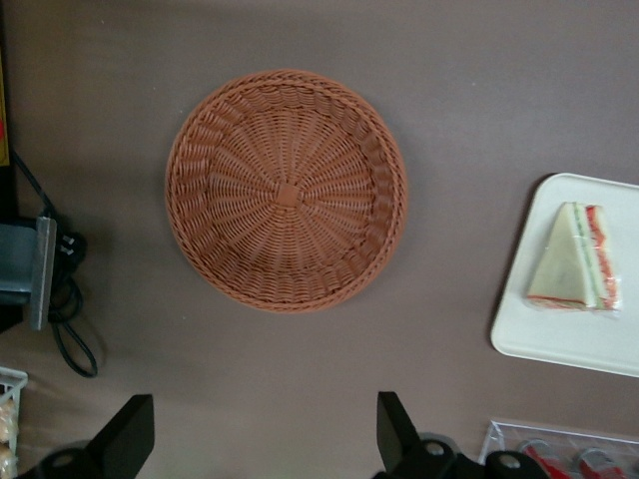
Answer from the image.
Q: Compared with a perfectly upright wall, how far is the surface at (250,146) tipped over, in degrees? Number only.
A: 87
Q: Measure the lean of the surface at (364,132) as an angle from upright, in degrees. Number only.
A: 30
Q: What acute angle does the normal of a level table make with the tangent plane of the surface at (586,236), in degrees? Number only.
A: 44
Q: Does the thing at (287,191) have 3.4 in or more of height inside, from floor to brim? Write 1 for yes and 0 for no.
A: 0
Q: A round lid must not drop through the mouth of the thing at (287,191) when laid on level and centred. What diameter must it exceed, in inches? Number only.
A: 10.8
